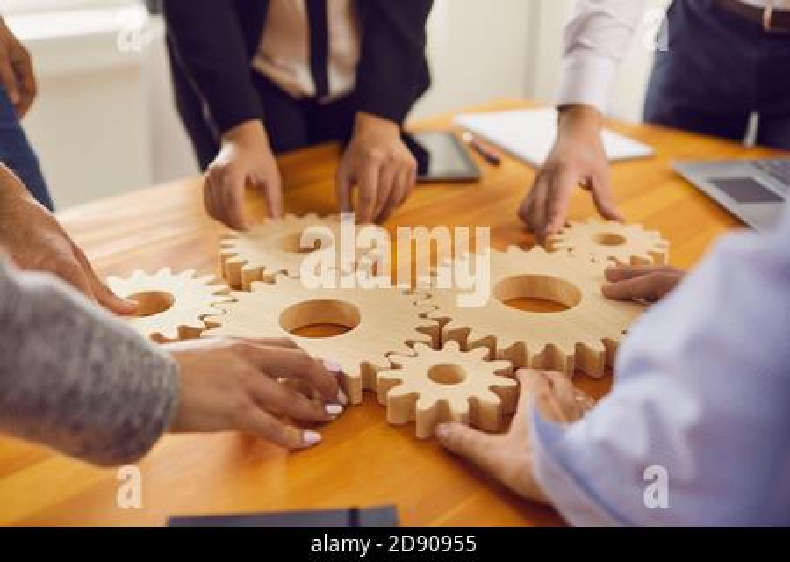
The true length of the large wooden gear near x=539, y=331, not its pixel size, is 0.19m.
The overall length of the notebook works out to 0.27m.
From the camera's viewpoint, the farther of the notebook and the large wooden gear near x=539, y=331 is the notebook.
